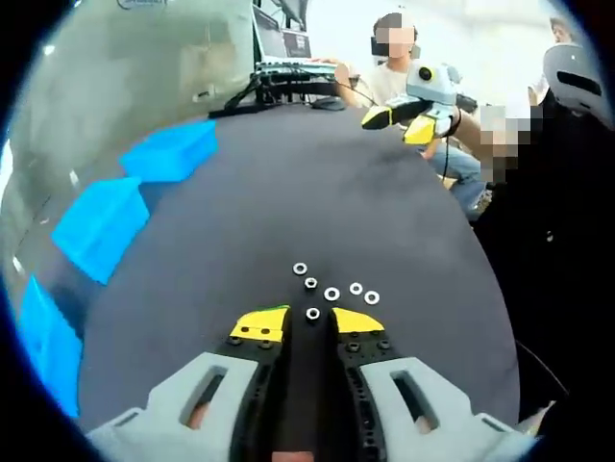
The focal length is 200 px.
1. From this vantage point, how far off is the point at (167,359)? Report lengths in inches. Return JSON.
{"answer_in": 3.4}
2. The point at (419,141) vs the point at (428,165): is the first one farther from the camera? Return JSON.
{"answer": false}
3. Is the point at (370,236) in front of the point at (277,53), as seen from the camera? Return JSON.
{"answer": true}
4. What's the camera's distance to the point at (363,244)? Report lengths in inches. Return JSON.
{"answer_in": 6.5}
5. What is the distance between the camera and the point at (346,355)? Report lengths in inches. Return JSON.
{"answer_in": 2.6}
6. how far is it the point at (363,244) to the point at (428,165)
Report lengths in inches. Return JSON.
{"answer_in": 8.7}
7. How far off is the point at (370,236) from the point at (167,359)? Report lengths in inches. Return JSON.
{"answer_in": 7.4}
